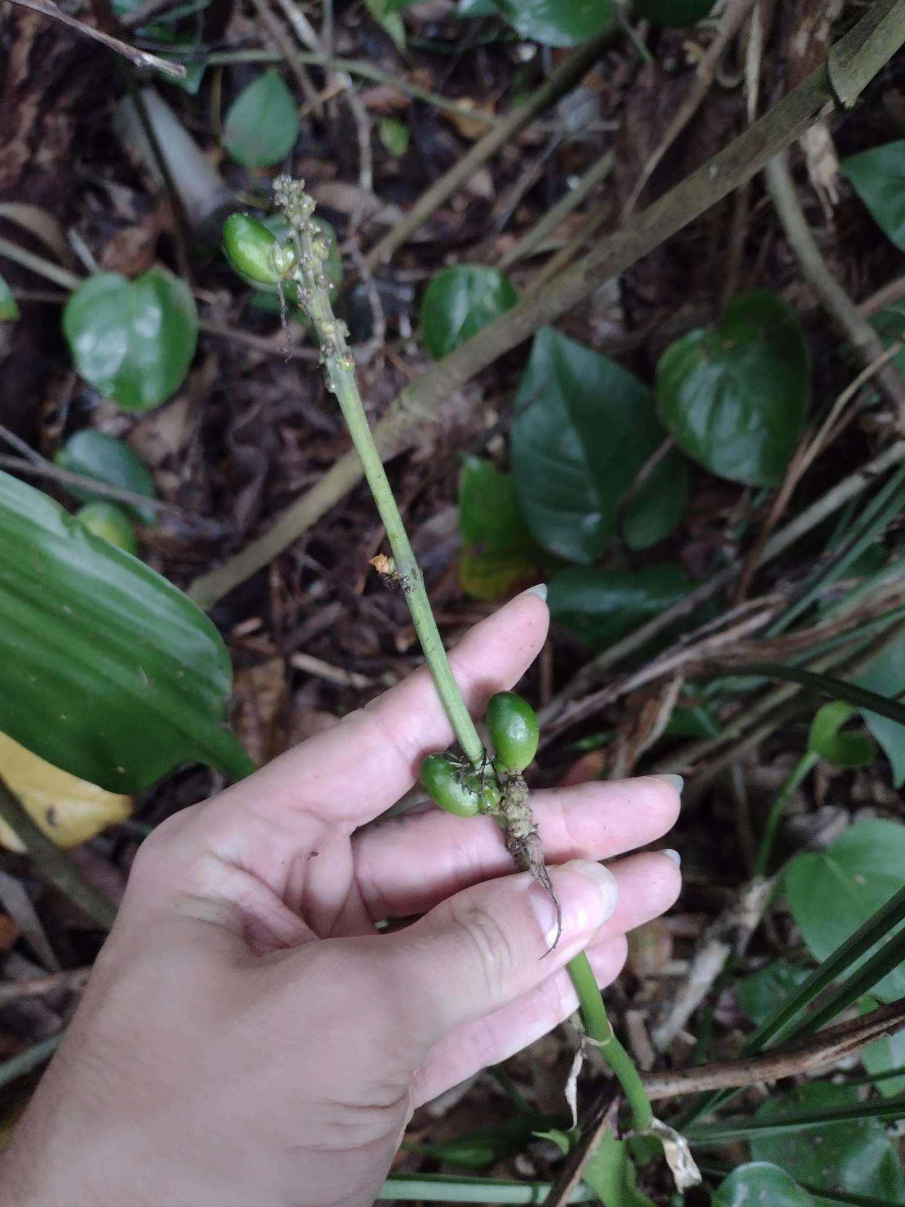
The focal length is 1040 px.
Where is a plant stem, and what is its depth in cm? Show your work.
Position in the image: (412, 574)
Endpoints: (274, 184), (636, 1125)
Size in the image = √((636 - 274)² + (1125 - 184)²) = 1008 px
True size ≈ 20.5 cm
Depth = focal length · true size / size in the image = 1040 · 20.5 / 1008 = 21.2 cm
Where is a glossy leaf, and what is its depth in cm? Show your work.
Position in the image: (581, 445)
Endpoints: (571, 339), (585, 561)
Size in the image = √((585 - 571)² + (561 - 339)²) = 222 px
True size ≈ 8.0 cm
Depth = focal length · true size / size in the image = 1040 · 8.0 / 222 = 37.5 cm
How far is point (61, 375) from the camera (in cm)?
42.6
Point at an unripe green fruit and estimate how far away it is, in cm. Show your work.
Position in the image: (459, 786)
Endpoints: (421, 768), (496, 805)
Size in the image = √((496 - 421)² + (805 - 768)²) = 84 px
True size ≈ 1.9 cm
Depth = focal length · true size / size in the image = 1040 · 1.9 / 84 = 23.5 cm
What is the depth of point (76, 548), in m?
0.262
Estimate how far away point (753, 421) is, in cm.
33.9
